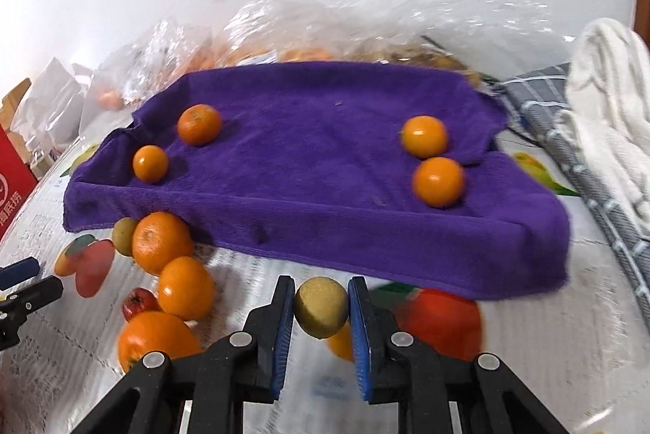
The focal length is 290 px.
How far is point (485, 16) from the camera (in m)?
0.211
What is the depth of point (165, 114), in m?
0.270
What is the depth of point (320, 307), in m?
0.105
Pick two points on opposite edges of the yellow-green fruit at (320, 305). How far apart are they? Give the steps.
True span ≈ 2.5 cm
Opposite edges: (320, 276), (320, 338)
Apparent span = 338 − 276 = 62 px
